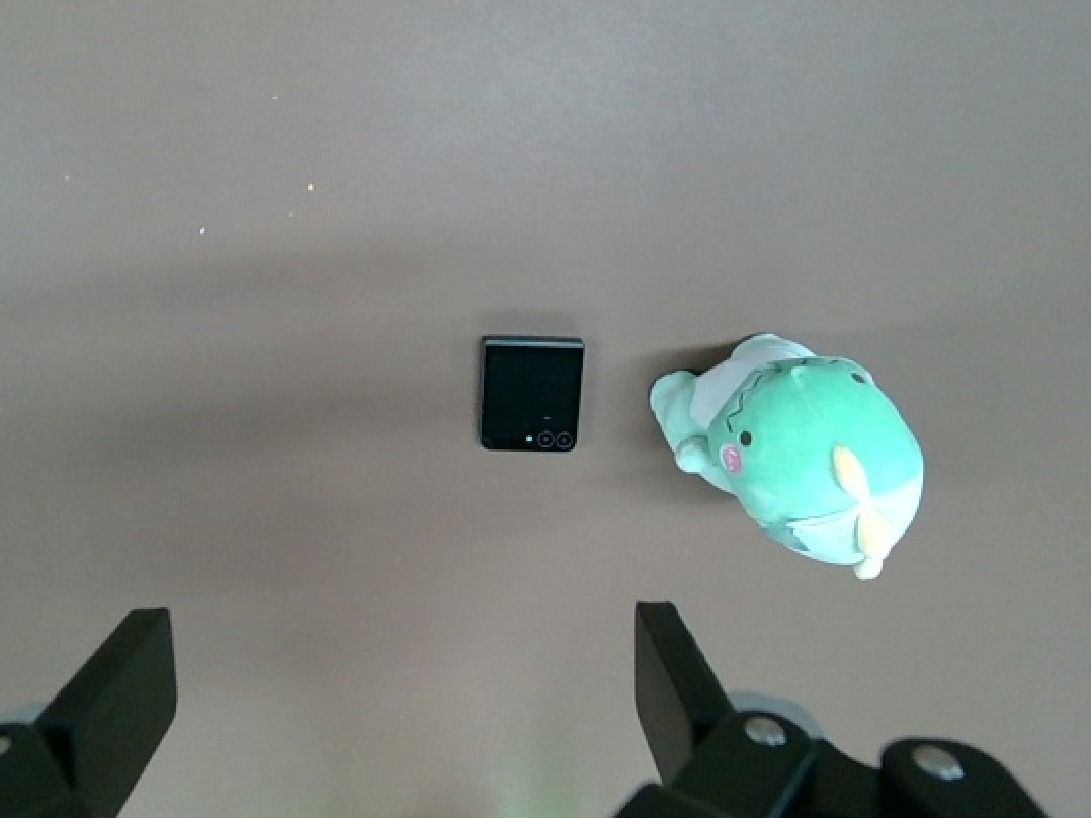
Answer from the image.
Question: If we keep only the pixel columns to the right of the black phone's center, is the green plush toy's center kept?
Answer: yes

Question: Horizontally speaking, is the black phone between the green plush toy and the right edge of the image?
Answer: no

